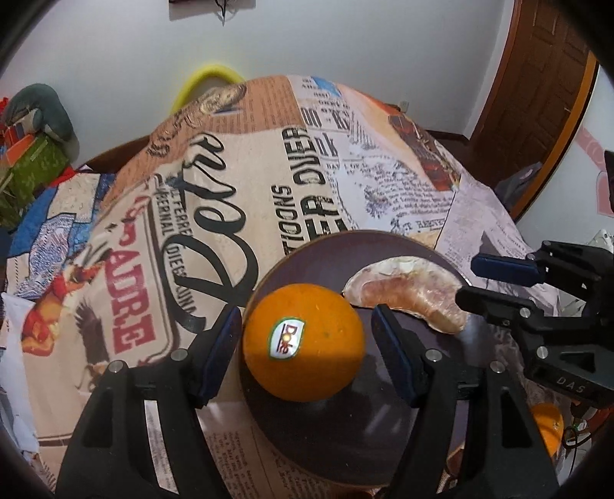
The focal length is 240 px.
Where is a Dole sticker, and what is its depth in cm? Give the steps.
Pixel: (286, 339)
Edge pixels: (270, 335), (300, 341)
Span in pixels = √((300 − 270)² + (341 − 335)²) = 31 px
Real span ≈ 1.3 cm
Distance = focal length × real span ÷ span in pixels = 240 × 1.3 ÷ 31 = 10.1 cm
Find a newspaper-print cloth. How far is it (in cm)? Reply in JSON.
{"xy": [230, 184], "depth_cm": 25.9}
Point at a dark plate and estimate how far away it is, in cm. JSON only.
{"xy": [384, 430], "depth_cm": 11.6}
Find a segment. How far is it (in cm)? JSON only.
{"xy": [411, 292], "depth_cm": 16.3}
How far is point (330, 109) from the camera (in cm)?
38.2
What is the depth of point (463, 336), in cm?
15.2
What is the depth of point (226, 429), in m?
0.108
